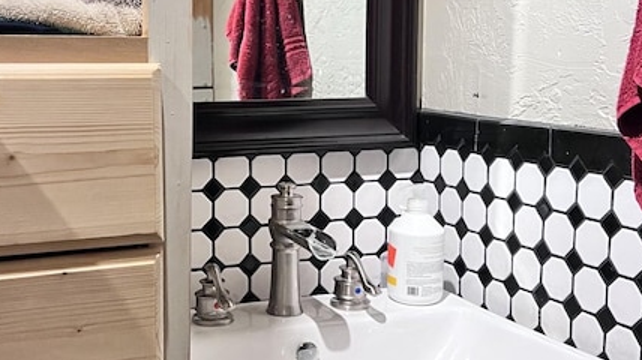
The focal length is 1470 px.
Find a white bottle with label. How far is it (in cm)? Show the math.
Pixel: (416, 252)
Edges: (413, 305), (420, 185)
Size in the image = √((420 − 413)² + (305 − 185)²) = 120 px
Physical size ≈ 16.5 cm
Depth = focal length × physical size ÷ size in the image = 1470 × 16.5 ÷ 120 = 202.1 cm
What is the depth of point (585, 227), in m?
1.852
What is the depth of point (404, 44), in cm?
210.0
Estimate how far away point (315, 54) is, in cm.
203.7
